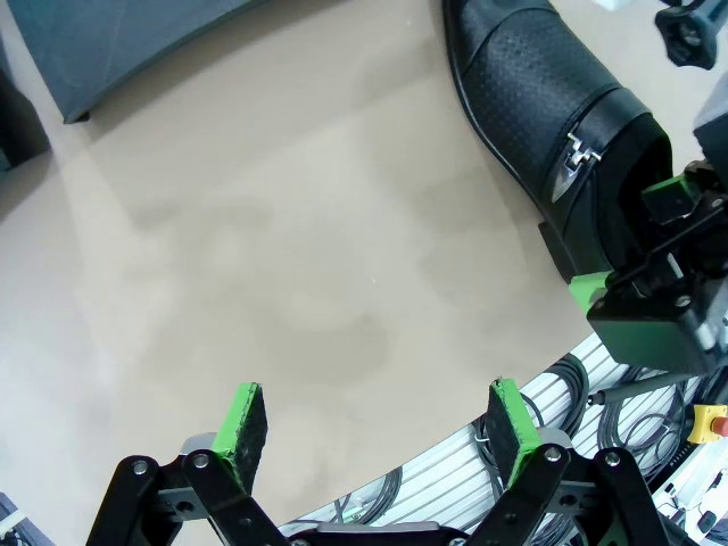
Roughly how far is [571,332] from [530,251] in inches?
3.31

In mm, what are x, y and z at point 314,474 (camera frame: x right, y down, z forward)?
(-37, 147, 281)

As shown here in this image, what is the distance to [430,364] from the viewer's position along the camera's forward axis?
0.282 m

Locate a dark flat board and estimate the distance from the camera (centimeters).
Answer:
[102, 44], 14.2 centimeters

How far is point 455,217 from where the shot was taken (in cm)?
26.5

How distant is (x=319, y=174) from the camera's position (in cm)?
24.0

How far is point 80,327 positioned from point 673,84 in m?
0.544

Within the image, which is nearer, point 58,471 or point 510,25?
point 510,25

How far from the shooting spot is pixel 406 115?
24.4 cm

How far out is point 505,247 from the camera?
0.278m

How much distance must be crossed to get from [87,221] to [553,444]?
0.264 metres

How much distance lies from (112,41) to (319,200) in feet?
0.492

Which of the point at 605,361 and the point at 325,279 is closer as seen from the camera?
the point at 325,279

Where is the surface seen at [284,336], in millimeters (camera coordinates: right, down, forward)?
(-50, 37, 256)

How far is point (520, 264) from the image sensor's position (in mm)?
283

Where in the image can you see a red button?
(724, 427)

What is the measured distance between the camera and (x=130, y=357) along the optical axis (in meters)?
0.236

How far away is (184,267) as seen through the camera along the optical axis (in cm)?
23.4

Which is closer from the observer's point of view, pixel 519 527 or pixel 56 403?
pixel 519 527
